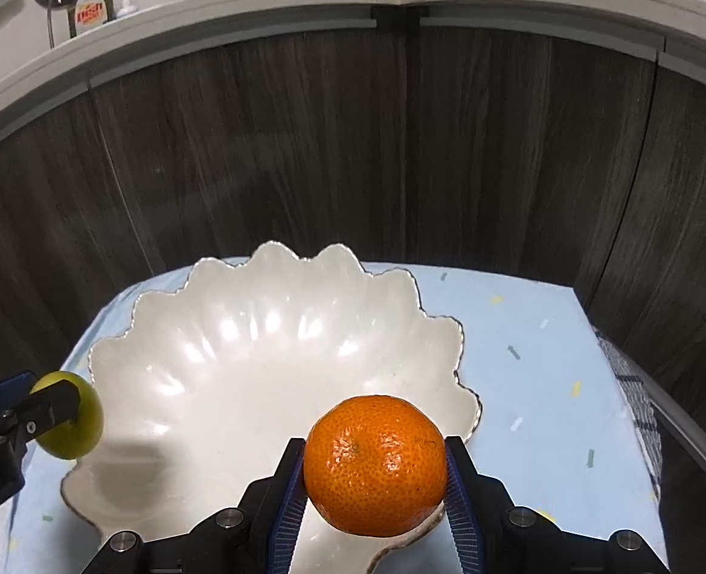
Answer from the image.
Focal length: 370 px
If I drew a straight line from point (293, 200) to point (499, 67), how long would it be? I need it in metres. Reply in plain English. approx 0.350 m
Tell me the distance between point (262, 182) and point (618, 134). I need it in metres. Reply in plain English. roughly 0.453 m
Tell me: point (619, 541) or point (262, 182), which is nearer the camera? Reply in plain English. Point (619, 541) is closest.
